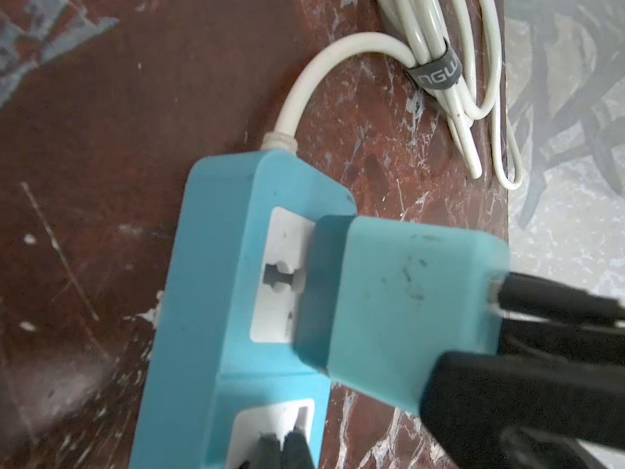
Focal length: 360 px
Between the spot at pixel column 348, row 409 and the spot at pixel column 138, row 291, what's the distance in metres?
0.132
Less than 0.1 meters from the camera: is that where the spot at pixel column 387, row 428 is? Reply YES or NO.
NO.
which of the spot at pixel column 315, row 310 and the spot at pixel column 348, row 409 does the camera see from farther away
spot at pixel column 348, row 409
Give an estimate of the distance between the spot at pixel column 244, row 454 and the spot at pixel column 545, row 58. Report lengths in metres.
0.510
